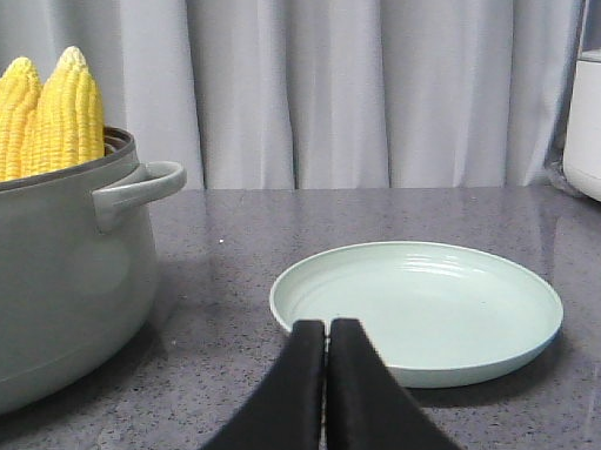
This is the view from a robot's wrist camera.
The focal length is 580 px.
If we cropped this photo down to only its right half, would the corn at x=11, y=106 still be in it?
no
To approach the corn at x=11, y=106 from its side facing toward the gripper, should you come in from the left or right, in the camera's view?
right
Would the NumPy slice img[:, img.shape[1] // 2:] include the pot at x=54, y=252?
no
